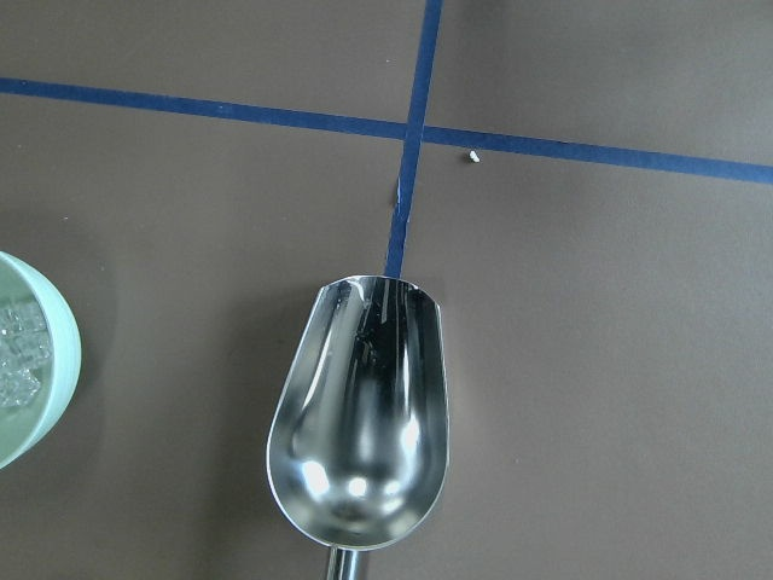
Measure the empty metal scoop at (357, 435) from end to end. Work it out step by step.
Real size: about 14.9 cm
Edge pixels: (357, 276), (357, 550)
Apparent size = 550 - 276 = 274 px
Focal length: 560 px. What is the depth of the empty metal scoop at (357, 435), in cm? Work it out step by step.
Depth = focal length * real size / apparent size = 560 * 14.9 / 274 = 30.5 cm
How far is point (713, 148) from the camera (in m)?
0.322
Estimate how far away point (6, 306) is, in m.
0.355
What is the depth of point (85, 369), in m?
0.358
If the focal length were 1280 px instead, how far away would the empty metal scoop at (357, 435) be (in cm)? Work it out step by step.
Depth = focal length * real size / apparent size = 1280 * 14.9 / 274 = 69.6 cm
